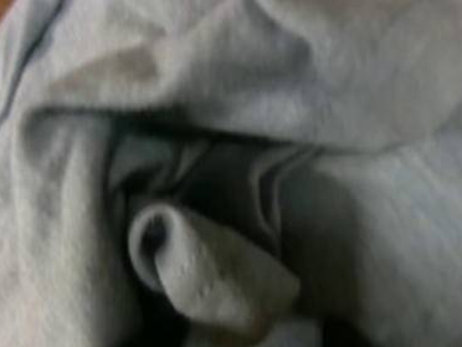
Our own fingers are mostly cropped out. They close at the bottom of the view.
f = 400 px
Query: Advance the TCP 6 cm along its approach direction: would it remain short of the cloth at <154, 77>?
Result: No
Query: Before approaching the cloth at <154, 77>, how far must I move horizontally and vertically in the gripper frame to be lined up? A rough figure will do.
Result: Left 2 cm, then up 5 cm
